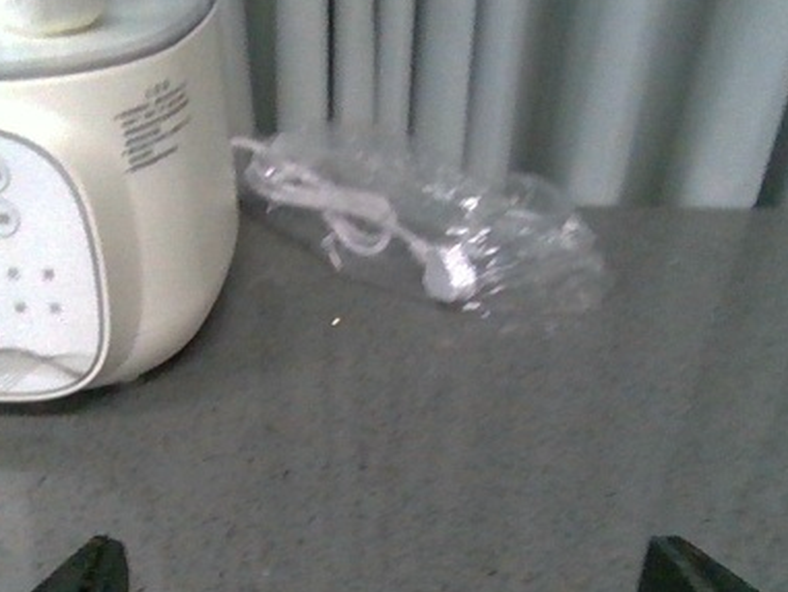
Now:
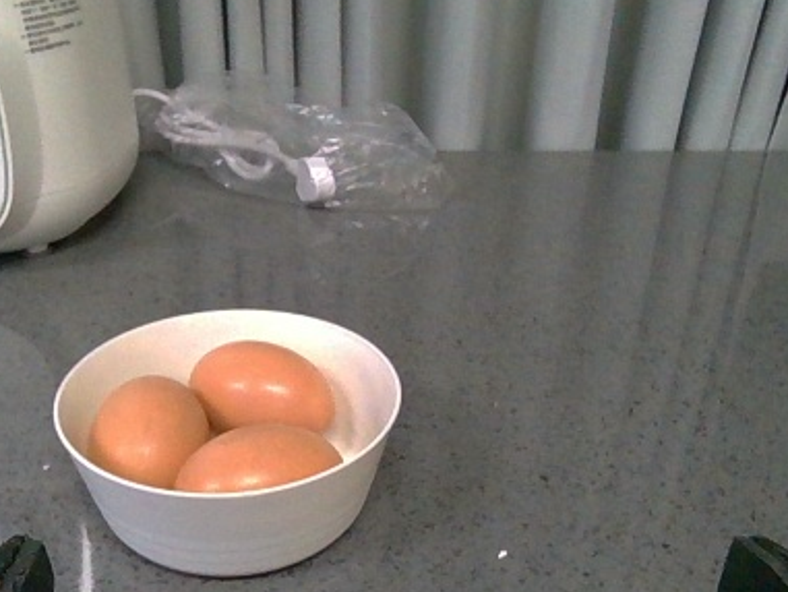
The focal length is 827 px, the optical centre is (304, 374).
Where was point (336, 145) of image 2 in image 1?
[478, 237]
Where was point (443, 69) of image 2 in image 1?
[587, 111]
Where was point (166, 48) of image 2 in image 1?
[256, 76]
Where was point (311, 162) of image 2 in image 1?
[448, 255]
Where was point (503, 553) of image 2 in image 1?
out of view
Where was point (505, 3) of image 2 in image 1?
[669, 34]
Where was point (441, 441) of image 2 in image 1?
out of view
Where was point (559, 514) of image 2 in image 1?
out of view
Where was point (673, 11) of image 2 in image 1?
out of view
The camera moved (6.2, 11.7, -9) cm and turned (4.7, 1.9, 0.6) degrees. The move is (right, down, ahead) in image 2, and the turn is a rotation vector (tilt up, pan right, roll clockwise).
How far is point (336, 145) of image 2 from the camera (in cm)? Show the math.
In image 1: (478, 237)
Lens distortion: small
Corrected for the turn = (478, 237) rotated by (-4.7, -1.9, -0.6) degrees = (447, 305)
Disparity in y = 305 - 145 = 160 px
Pixels from centre = 305 - 374 = -69 px
Depth = (focal length × move down - pixels from centre × move ahead) / disparity = (827 × 11.7 - (-69) × (-9)) / 160 = (9675.9 - 621) / 160 = 9054.9 / 160 = 56.6 cm
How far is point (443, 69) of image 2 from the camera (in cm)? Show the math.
In image 1: (587, 111)
Lens distortion: small
Corrected for the turn = (587, 111) rotated by (-4.7, -1.9, -0.6) degrees = (548, 184)
Disparity in y = 184 - 69 = 115 px
Pixels from centre = 184 - 374 = -190 px
Depth = (focal length × move down - pixels from centre × move ahead) / disparity = (827 × 11.7 - (-190) × (-9)) / 115 = (9675.9 - 1710) / 115 = 7965.9 / 115 = 69.3 cm
